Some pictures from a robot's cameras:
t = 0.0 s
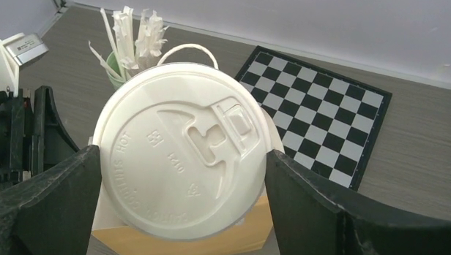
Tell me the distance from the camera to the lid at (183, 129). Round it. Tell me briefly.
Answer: 14 centimetres or so.
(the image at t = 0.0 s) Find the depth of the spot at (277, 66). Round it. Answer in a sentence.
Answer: It's 76 centimetres away.
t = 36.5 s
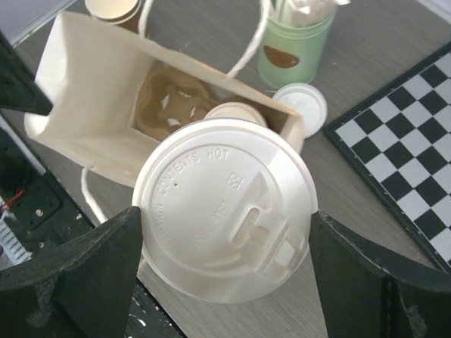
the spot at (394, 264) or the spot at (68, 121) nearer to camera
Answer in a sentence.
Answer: The nearer one is the spot at (394, 264).
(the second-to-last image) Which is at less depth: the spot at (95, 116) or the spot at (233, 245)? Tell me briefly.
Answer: Going with the spot at (233, 245).
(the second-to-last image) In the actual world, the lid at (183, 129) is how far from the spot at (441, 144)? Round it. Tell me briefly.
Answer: approx 70 centimetres
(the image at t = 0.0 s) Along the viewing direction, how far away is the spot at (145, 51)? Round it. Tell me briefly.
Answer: Approximately 50 centimetres.
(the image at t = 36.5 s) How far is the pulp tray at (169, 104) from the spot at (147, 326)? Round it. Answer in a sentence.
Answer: My estimate is 33 centimetres.
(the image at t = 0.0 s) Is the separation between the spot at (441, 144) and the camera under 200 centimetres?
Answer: yes
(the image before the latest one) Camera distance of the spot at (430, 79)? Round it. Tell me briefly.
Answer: Approximately 77 centimetres.
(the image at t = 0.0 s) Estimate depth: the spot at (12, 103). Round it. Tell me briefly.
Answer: Close to 27 centimetres.
